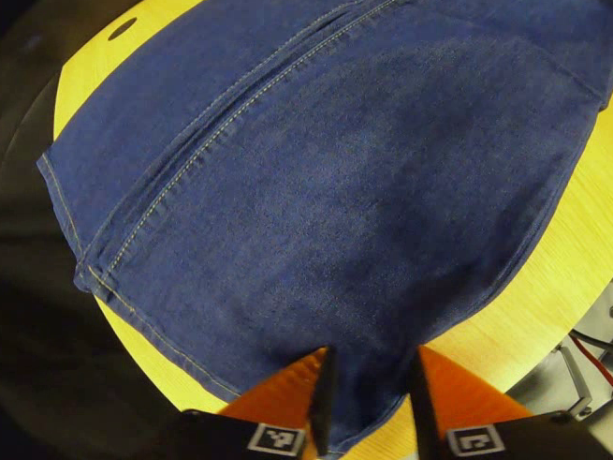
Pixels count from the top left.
**Estimate how far the spot at (182,144) lies from the jeans at (348,171) in the physical scene.**
The direct distance between the jeans at (348,171) and the spot at (182,144) works out to 10 cm.

**Depth reading at the yellow wooden bench at (601,209)?**
From the viewpoint of this photo, the yellow wooden bench at (601,209) is 10 cm away.

**Camera distance of the jeans at (348,171)?**
The range from the camera to the jeans at (348,171) is 13 cm.

**How far from the camera would you say the spot at (136,328) is?**
The camera sees the spot at (136,328) at a depth of 15 cm.

